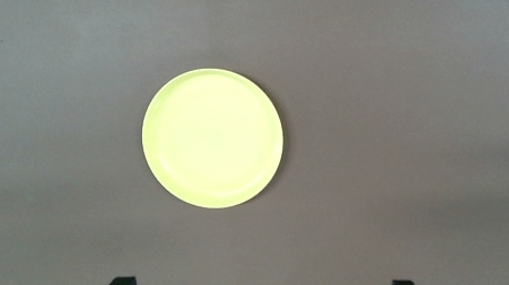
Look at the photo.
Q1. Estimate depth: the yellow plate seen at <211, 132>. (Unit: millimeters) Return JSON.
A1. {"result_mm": 565}

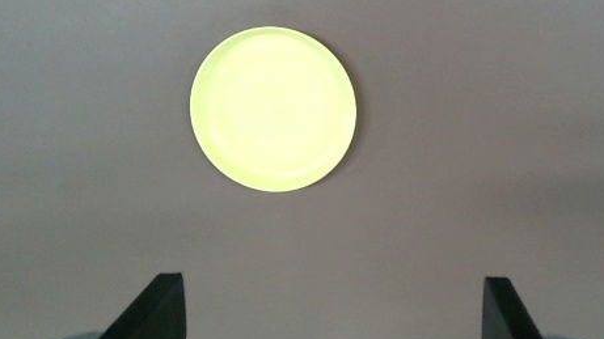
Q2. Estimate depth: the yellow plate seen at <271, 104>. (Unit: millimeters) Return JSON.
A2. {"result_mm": 565}

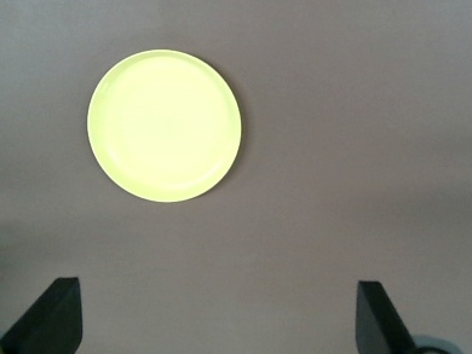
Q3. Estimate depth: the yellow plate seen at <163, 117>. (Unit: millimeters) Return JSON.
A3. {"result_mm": 563}

